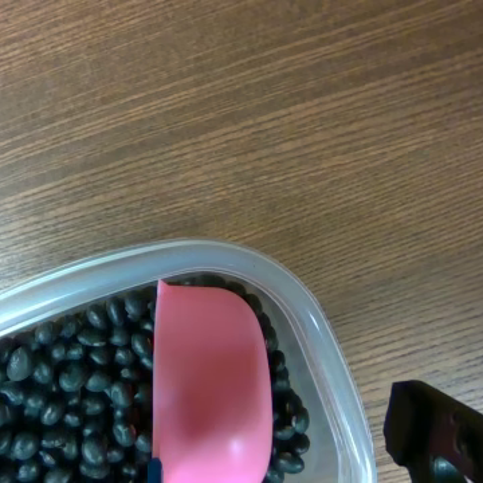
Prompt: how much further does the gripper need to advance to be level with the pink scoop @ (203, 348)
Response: 3.2cm

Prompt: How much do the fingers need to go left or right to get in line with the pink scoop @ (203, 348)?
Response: right: 0.4cm

